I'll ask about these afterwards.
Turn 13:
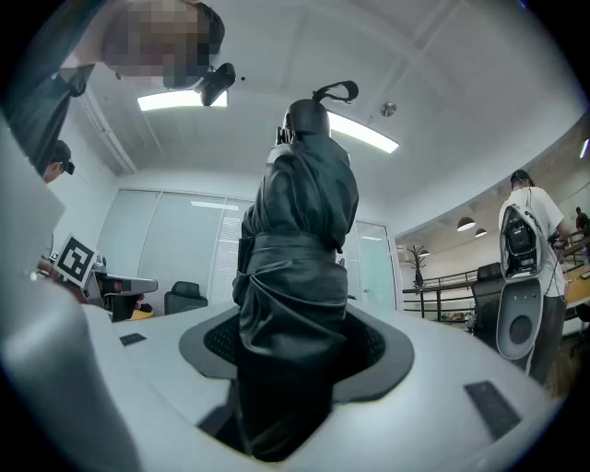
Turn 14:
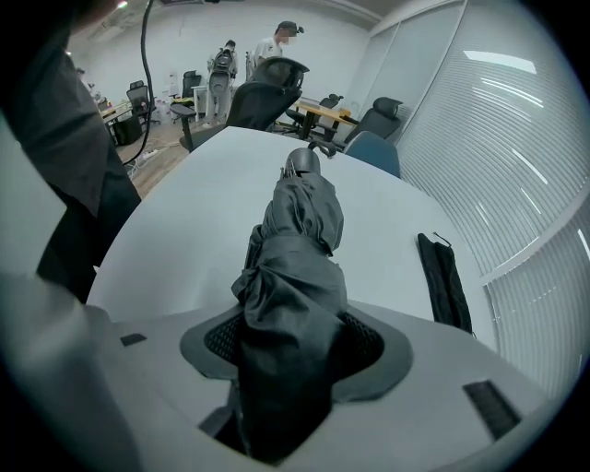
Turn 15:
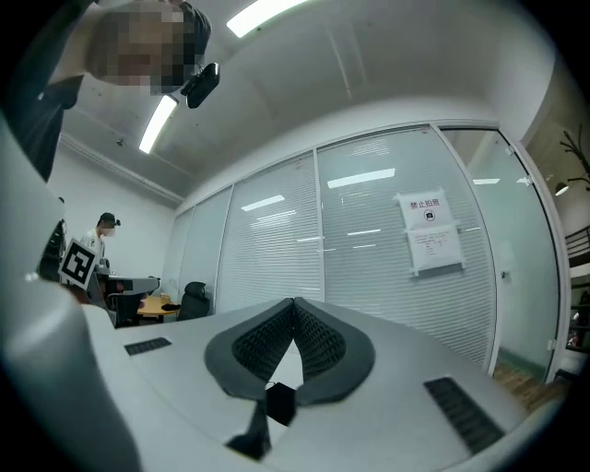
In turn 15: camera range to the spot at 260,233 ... 110 centimeters
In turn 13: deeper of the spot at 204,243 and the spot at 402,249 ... the spot at 402,249
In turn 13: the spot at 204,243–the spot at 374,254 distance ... 258 centimeters
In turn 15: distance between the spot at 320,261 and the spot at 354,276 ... 21 centimeters
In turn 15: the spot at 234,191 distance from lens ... 148 centimeters
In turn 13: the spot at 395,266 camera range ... 227 centimeters
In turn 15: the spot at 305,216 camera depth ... 96 centimeters
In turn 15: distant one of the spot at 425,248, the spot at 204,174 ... the spot at 204,174
